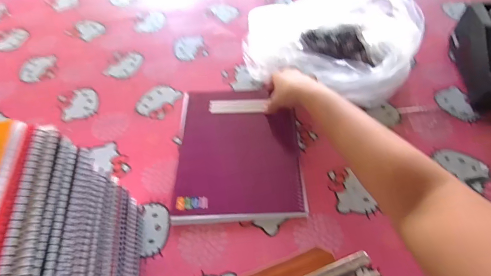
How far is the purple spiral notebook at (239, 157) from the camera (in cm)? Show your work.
Endpoints: (171, 198), (306, 197)
True size ≈ 22.8 cm
Size in pixels = sqrt((306 - 171)^2 + (198 - 197)^2) = 135 px
Focal length ≈ 300 px
Depth = focal length * true size / size in pixels = 300 * 22.8 / 135 = 50.7 cm
